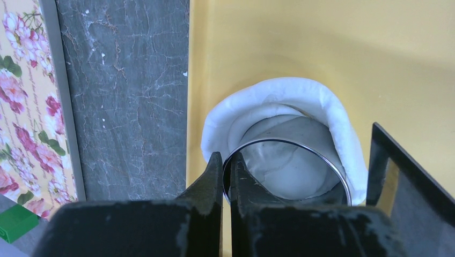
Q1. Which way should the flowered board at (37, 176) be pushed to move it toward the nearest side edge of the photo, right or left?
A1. left

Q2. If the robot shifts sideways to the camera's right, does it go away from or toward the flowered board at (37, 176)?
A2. away from

